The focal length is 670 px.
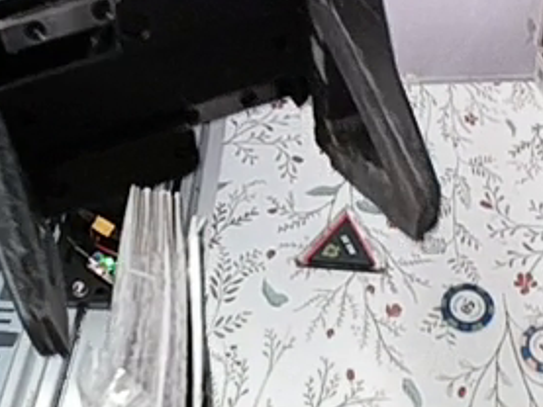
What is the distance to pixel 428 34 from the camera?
66.8 cm

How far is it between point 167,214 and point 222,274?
15.64 inches

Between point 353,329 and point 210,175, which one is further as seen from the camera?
point 210,175

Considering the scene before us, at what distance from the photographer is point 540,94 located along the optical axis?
0.61 meters

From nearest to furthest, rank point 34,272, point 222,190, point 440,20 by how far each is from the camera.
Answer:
point 34,272 → point 222,190 → point 440,20

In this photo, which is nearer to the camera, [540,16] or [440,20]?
[540,16]

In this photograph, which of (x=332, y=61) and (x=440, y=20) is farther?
(x=440, y=20)

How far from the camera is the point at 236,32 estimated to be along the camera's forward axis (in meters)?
0.18

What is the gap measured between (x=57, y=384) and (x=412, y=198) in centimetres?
39.0

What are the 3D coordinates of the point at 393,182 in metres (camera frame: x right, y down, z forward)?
(0.027, -0.004, 0.146)

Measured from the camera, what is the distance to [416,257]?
0.51m

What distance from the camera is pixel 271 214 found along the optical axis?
0.55 m

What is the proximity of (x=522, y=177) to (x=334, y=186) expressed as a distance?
0.16 metres

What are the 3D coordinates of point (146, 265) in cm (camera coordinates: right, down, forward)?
(-2.0, 1.0, 10.3)

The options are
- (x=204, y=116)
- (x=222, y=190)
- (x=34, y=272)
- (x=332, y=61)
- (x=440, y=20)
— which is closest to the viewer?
(x=34, y=272)

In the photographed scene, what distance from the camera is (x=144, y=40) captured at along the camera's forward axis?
0.17m

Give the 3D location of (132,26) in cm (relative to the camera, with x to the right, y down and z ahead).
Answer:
(-3.6, -4.6, 16.7)

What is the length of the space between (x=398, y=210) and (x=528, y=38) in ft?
1.95

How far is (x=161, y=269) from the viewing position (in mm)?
102

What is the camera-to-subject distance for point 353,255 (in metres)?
0.51

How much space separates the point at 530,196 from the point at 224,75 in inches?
16.33

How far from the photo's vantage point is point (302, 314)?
483 mm

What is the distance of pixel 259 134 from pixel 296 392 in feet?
0.85
